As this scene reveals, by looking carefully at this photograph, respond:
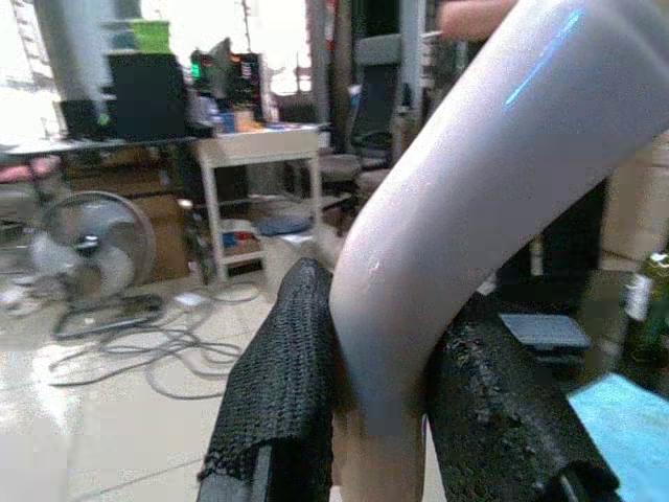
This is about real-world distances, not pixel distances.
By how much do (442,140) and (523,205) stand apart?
0.051 feet

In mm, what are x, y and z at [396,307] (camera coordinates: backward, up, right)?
(-68, -10, 10)

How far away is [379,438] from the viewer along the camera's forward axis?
78 millimetres

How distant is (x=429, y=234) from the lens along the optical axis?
65 mm

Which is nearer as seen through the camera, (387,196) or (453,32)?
(387,196)

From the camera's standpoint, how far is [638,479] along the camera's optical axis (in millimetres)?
484

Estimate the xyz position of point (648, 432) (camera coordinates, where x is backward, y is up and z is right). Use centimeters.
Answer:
(-54.7, -23.9, 40.1)

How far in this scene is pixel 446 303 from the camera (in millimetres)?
67

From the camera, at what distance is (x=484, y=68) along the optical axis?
0.065 m

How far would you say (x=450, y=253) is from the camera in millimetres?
65

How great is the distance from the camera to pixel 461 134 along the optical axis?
6.4 cm

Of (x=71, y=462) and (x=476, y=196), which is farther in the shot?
(x=71, y=462)

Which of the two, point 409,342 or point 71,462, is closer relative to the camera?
point 409,342

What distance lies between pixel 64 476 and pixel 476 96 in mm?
1245

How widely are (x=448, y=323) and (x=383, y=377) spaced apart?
0.016 m

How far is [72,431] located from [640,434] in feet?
4.019

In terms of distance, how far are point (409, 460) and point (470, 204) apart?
0.176ft

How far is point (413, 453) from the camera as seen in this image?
8.5 centimetres

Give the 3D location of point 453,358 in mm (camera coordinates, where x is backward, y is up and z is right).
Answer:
(-65, -17, 18)

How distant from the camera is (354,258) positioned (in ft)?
0.236

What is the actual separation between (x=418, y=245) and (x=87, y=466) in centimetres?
122.3
